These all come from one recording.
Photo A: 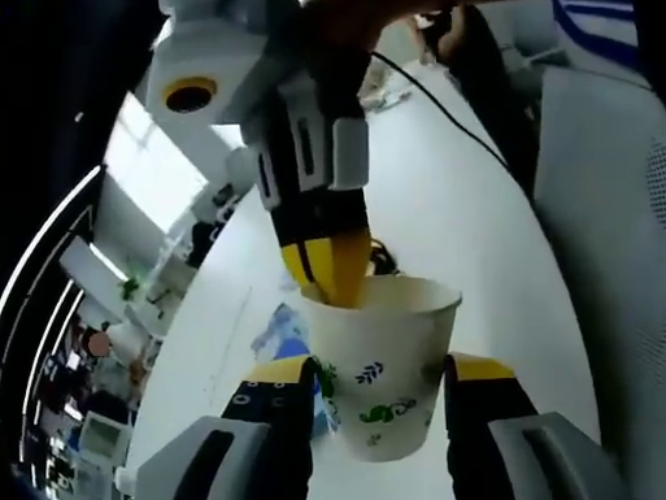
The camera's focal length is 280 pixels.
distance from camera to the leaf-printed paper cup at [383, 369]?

9.1 cm

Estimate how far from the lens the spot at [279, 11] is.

8.7 cm

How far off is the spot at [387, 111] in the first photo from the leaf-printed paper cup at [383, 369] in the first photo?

94.7 cm

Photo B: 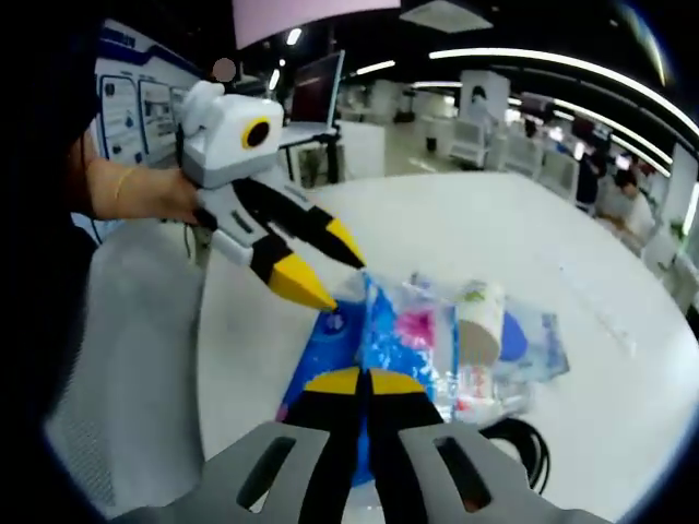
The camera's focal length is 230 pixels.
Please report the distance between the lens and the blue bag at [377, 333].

12.8 cm

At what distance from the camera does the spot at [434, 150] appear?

419.8 cm

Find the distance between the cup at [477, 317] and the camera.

16.8 cm

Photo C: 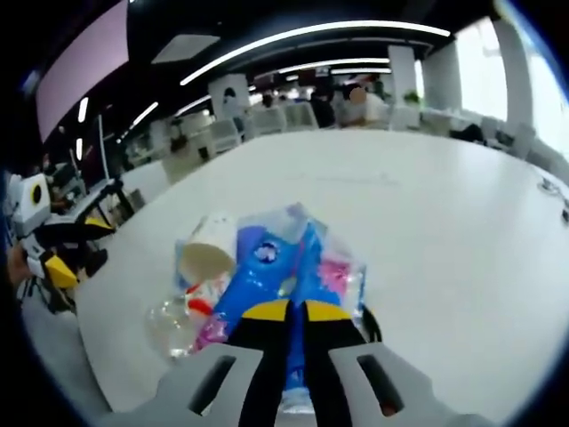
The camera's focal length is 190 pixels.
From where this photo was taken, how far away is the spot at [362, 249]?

22.3 cm

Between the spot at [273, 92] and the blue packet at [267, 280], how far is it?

358.3 cm

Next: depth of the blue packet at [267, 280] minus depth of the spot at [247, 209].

-21.1 cm

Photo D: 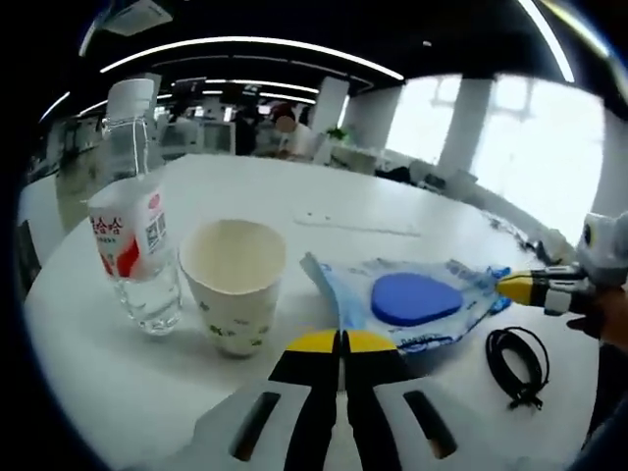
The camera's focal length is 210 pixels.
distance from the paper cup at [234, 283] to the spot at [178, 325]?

6.7 cm

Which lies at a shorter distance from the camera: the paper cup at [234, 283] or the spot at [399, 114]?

The paper cup at [234, 283]

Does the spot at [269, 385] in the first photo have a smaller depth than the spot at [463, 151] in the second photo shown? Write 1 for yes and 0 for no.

1

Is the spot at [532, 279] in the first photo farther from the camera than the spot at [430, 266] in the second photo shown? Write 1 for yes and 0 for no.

0

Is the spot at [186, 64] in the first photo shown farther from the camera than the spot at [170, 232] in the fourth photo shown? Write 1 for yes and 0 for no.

0

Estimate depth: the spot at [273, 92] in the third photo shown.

286.3 cm

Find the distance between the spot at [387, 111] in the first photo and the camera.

86.1 cm

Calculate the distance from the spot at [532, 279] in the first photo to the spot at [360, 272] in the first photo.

19.4 cm

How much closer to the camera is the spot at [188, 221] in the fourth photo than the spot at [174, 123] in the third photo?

422.8 cm

